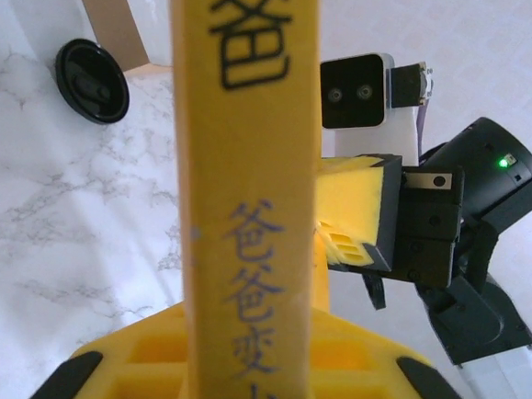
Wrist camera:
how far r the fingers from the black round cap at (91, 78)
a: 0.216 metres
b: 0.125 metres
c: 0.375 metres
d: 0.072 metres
c
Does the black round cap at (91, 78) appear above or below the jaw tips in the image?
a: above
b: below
a
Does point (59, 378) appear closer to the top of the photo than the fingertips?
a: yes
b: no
b
